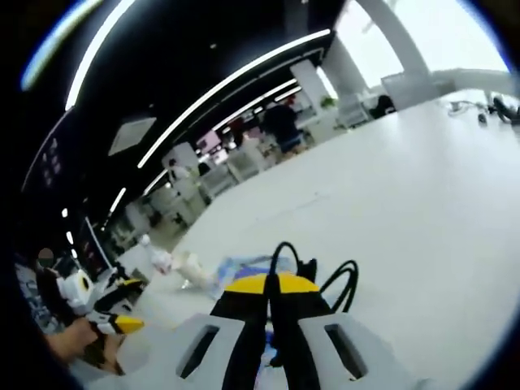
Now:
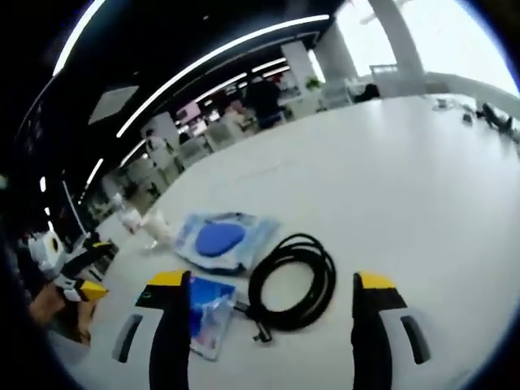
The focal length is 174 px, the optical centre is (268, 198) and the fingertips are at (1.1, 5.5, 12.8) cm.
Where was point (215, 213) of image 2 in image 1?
[250, 257]
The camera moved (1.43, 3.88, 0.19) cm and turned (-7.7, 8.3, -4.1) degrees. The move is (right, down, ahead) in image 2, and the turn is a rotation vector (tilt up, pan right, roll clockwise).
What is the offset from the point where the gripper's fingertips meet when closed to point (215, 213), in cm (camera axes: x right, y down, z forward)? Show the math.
In image 1: (250, 257)
Lens distortion: too large to triangulate
Depth by eye ≈ 36.1 cm
Right of the camera ≈ -11.3 cm
Down from the camera ≈ 3.2 cm
From the fingertips = (right, down, depth) - fingertips = (-11.3, 3.2, 36.1) - (1.1, 5.5, 12.8) = (-12.4, -2.3, 23.3) cm
Between the fingers? no
